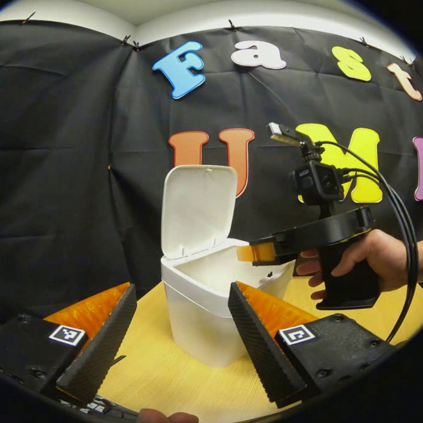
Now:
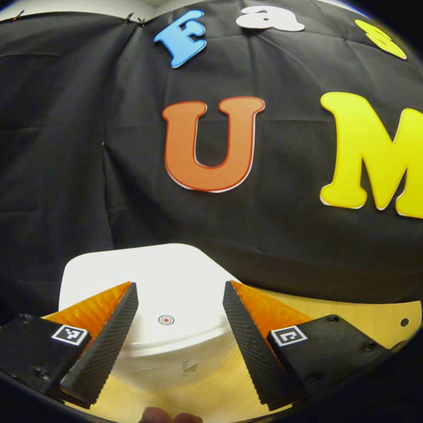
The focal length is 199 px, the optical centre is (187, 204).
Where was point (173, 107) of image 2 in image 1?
[178, 136]
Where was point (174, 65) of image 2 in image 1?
[175, 96]
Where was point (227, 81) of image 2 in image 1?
[223, 114]
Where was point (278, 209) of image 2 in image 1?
[271, 211]
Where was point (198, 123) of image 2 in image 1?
[201, 150]
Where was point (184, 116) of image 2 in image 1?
[190, 144]
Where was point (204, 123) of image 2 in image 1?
[207, 150]
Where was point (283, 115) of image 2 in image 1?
[268, 142]
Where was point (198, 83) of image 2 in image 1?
[198, 114]
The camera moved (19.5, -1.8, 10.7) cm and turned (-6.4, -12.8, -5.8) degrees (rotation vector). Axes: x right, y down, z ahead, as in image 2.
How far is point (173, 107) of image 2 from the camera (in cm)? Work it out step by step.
Match in image 1: (178, 136)
Lens distortion: too large to triangulate
Depth by eye ≈ 55.5 cm
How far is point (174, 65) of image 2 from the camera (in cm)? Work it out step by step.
Match in image 1: (175, 96)
Lens distortion: too large to triangulate
Depth by eye ≈ 51.8 cm
